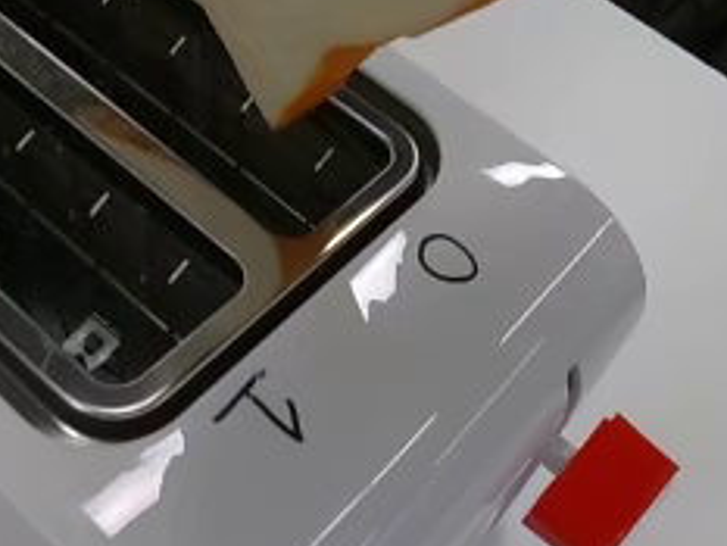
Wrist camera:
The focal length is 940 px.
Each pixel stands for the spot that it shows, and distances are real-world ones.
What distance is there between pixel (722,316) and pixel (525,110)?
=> approximately 14.8 cm
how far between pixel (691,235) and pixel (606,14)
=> approximately 16.3 cm
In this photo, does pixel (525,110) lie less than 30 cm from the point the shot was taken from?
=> nope
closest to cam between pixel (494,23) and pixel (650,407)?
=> pixel (650,407)
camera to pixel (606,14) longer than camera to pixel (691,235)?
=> yep
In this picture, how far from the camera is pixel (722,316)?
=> approximately 45.9 cm
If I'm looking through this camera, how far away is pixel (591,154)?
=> approximately 50.6 cm
